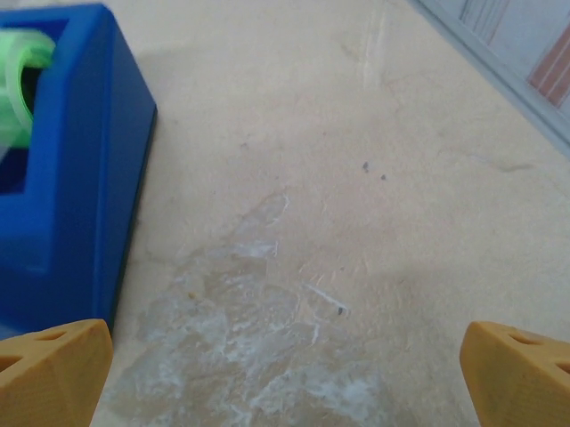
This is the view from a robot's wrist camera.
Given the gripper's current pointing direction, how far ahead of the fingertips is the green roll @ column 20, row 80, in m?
0.063 m.
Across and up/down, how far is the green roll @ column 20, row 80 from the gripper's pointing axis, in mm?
Left 96 mm and up 58 mm.
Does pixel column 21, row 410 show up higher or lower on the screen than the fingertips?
Lower.
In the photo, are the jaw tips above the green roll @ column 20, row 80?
No.
